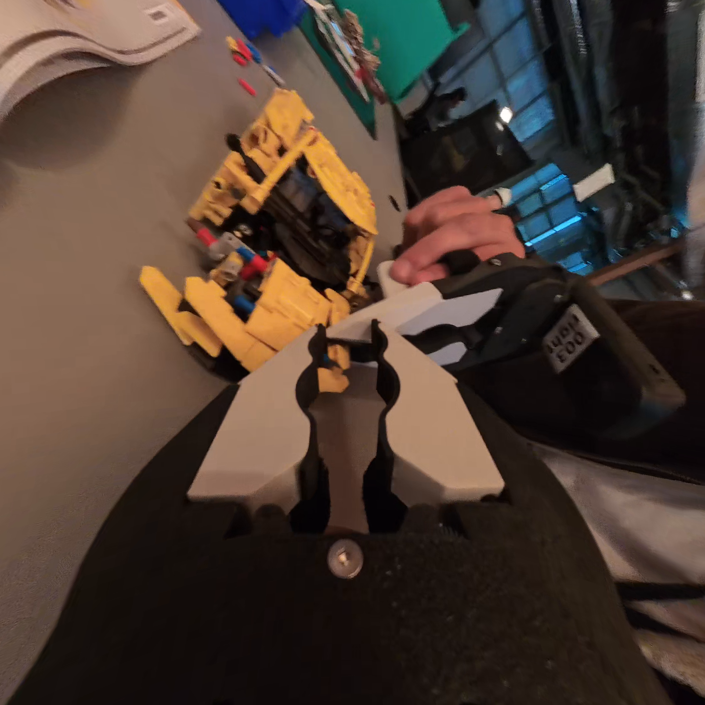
What is the depth value of the surface at (473, 126)? (in mm)
1186 mm

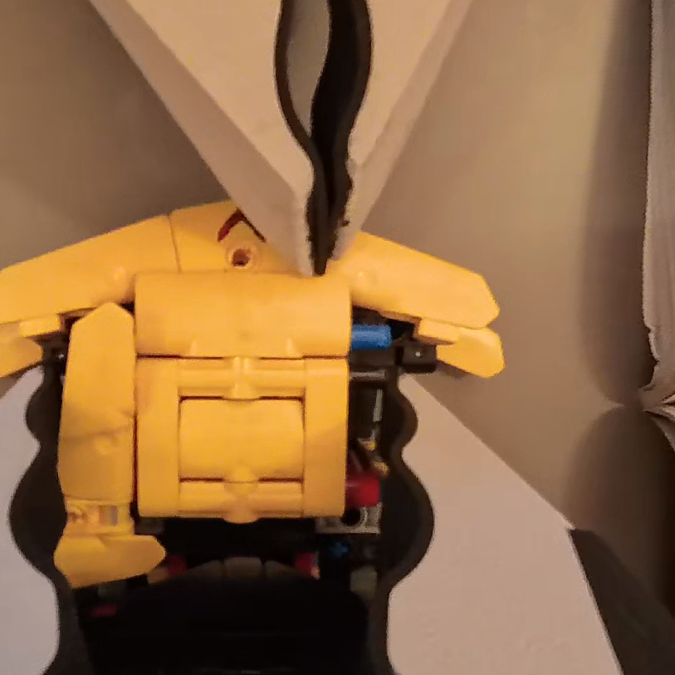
What is the depth value of the surface at (219, 168)? (in mm)
110 mm

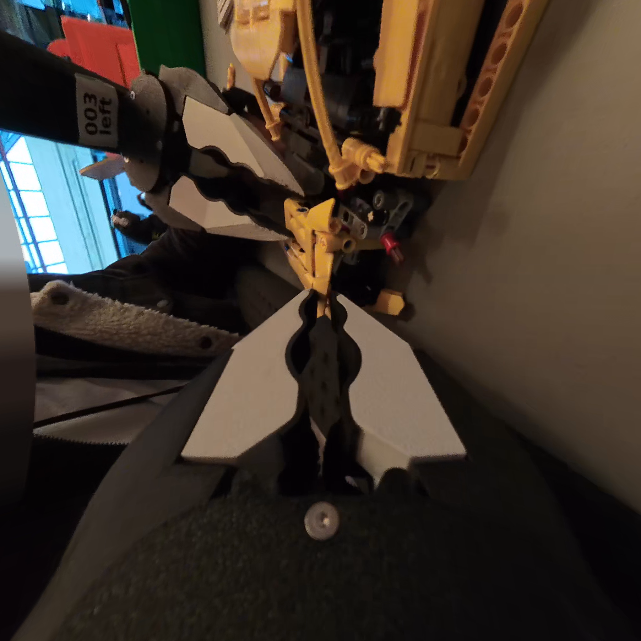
What is the depth value of the surface at (313, 291)? (in mm)
136 mm

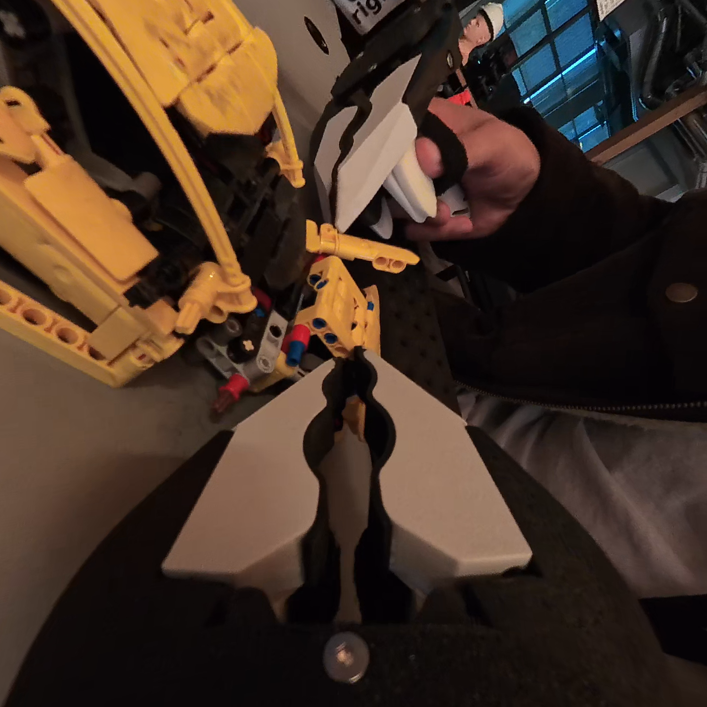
What is the depth value of the surface at (438, 407)? (in mm)
102 mm

